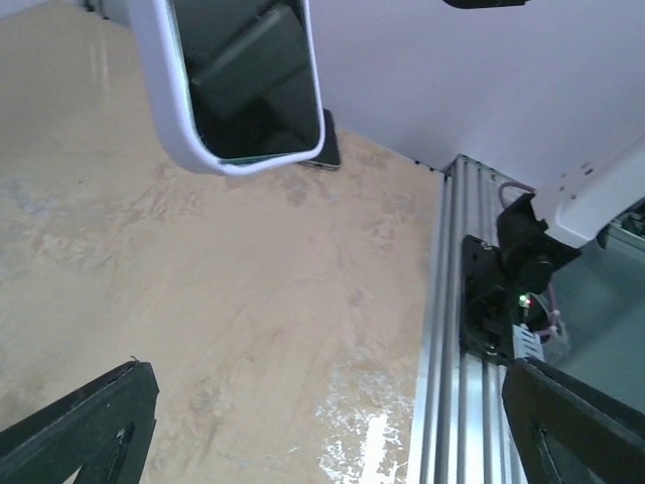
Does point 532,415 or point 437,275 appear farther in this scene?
point 437,275

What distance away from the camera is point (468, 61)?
24.77 inches

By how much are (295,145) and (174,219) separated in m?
0.350

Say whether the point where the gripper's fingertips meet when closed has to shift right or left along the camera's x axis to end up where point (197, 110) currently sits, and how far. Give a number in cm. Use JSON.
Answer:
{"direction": "left", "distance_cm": 3.3}

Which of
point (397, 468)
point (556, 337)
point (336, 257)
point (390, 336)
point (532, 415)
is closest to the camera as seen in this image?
point (532, 415)

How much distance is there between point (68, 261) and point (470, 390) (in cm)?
43.9

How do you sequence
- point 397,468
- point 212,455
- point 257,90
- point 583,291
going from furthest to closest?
point 583,291
point 397,468
point 212,455
point 257,90

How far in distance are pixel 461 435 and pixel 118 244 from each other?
0.404m

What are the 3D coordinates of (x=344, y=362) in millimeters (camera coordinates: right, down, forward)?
(21, 123, 407)

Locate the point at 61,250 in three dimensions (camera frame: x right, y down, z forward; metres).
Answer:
(-0.255, 0.007, 0.379)

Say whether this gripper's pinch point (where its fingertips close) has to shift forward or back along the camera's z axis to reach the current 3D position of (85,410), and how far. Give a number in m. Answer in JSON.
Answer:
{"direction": "back", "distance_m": 0.026}

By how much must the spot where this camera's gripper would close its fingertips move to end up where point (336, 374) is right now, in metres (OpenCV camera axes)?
(0.011, 0.098, 0.300)

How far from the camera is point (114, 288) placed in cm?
37.3

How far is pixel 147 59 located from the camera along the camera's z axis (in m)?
0.095

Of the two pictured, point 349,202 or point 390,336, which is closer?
point 390,336

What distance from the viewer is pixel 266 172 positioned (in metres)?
0.547

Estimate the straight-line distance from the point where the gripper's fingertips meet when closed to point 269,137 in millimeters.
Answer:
75

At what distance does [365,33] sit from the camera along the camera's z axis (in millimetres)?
636

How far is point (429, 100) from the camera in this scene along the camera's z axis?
0.689 m

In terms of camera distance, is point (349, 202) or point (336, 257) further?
point (349, 202)

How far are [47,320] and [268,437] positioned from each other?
0.709 feet

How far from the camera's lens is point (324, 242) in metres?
0.501

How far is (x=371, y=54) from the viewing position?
0.657m

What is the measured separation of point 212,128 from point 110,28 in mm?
703

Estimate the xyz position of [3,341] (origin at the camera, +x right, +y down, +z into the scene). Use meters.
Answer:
(-0.260, 0.080, 0.316)

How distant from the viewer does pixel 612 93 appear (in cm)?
61.7

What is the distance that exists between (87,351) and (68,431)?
1.039 ft
